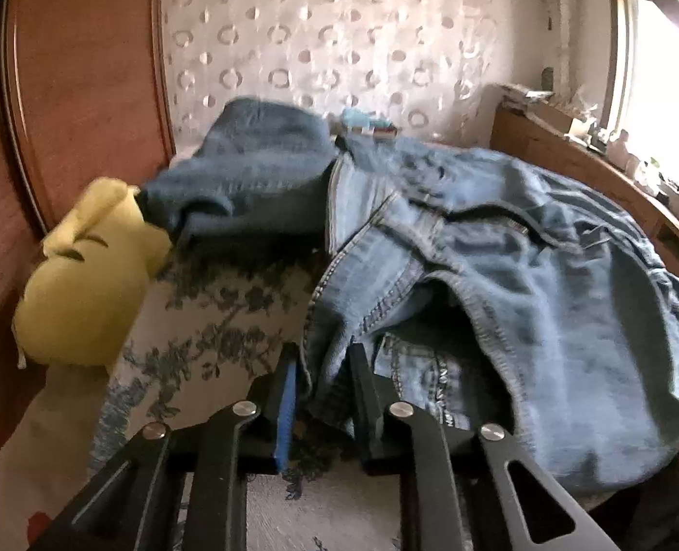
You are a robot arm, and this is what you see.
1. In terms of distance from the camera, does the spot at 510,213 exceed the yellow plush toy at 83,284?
No
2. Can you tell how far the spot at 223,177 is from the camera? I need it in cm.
19.8 cm
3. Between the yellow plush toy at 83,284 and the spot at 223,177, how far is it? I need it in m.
0.257 m
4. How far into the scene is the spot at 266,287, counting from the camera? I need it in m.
0.191 m
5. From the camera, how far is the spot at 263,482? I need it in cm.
10.3 cm
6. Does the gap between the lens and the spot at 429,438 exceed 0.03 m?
Yes
